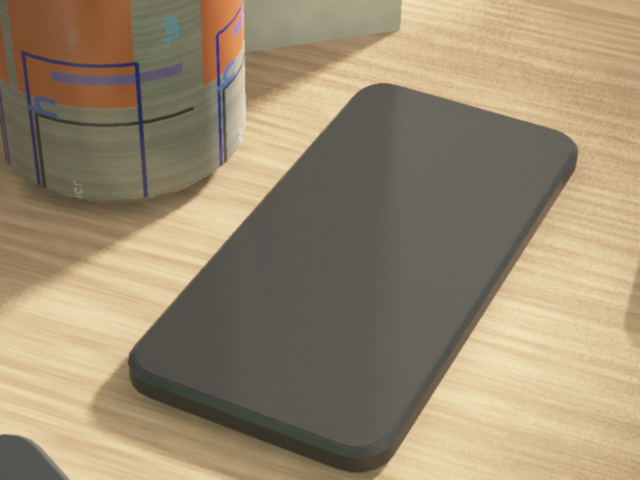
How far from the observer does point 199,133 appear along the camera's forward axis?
0.45 metres

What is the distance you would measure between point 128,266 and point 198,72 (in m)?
0.06

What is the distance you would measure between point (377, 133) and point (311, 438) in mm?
127

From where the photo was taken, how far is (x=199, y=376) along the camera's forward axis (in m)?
0.39

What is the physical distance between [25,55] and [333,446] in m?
0.14

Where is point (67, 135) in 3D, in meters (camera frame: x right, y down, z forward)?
(-0.070, -0.029, 0.435)

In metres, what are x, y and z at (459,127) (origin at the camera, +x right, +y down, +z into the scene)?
(0.042, -0.034, 0.474)

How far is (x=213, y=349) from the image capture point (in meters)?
0.40

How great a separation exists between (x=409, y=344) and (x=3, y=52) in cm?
13.8

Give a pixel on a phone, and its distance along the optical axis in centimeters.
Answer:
(357,277), 41.9 centimeters

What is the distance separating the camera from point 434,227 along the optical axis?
43.6 centimetres

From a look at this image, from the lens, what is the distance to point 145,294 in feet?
1.39

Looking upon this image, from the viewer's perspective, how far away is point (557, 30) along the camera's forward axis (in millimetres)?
535

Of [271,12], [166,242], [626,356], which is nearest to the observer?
[626,356]

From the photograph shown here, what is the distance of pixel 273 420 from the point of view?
0.38m

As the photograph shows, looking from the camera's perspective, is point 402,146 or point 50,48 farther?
point 402,146

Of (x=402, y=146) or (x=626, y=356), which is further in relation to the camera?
(x=402, y=146)

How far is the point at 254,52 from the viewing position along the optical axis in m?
0.52
